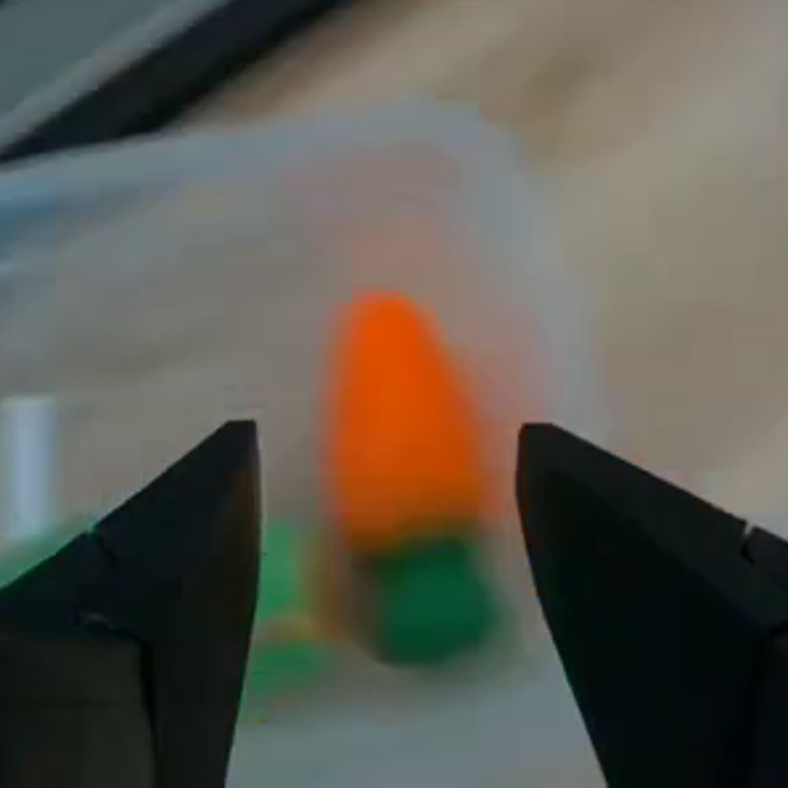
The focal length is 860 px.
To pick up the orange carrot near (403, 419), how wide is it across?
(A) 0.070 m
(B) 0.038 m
(B)
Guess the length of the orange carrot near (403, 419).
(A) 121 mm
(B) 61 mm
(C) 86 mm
(C)
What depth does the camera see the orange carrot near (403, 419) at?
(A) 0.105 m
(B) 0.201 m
(B)
